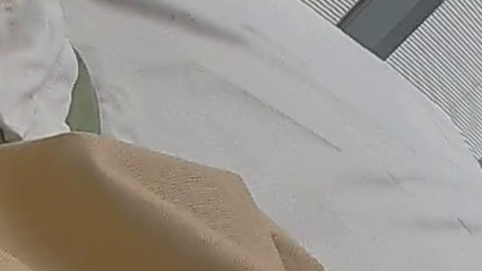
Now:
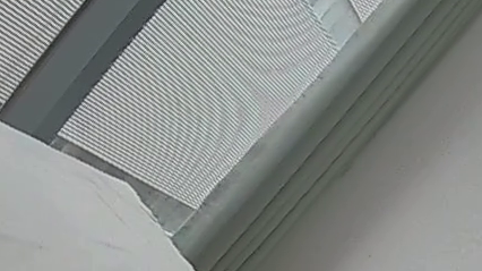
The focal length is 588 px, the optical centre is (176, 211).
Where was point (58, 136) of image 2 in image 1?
[390, 57]
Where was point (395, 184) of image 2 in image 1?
out of view
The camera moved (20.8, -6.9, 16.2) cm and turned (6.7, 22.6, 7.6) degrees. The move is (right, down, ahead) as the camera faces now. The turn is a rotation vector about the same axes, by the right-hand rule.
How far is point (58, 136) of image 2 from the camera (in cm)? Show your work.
In image 1: (390, 57)
Lens distortion: too large to triangulate
Depth by eye ≈ 152.7 cm
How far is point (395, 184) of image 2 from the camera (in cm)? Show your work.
In image 1: out of view, so can't triangulate
Depth by eye ≈ 207.2 cm
